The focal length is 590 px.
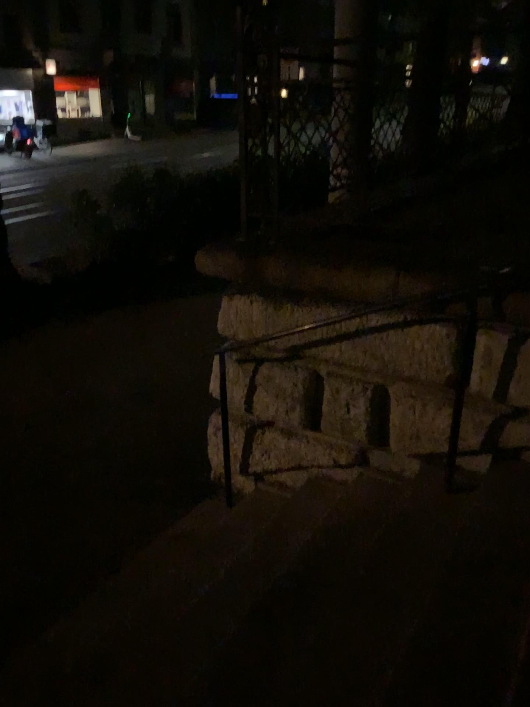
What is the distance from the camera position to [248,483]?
148 inches

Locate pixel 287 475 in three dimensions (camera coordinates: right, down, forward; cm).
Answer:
(14, 78, 356)

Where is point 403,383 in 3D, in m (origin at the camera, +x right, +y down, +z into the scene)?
(0.71, 0.20, 3.00)

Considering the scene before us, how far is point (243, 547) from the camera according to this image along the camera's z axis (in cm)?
298

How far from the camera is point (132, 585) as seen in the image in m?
2.98

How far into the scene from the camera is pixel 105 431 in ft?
14.6

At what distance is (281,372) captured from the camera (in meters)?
3.37

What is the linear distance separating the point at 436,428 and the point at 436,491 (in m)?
0.32

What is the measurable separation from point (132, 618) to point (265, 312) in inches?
66.3

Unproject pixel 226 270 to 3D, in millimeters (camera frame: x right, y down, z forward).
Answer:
(-210, -420, 3279)

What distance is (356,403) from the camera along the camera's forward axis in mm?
3184

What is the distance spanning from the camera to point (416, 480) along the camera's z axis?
9.91 feet

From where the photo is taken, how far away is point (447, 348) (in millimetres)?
2816

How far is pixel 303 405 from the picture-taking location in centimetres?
337
